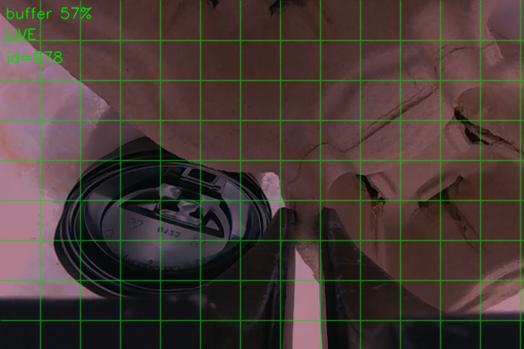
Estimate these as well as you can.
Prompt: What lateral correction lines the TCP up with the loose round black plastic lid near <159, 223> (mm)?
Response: left by 67 mm

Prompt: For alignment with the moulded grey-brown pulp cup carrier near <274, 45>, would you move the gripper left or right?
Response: left

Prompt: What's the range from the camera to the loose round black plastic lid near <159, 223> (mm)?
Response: 205 mm

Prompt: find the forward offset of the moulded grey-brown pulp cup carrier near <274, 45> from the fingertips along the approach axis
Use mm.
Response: 41 mm

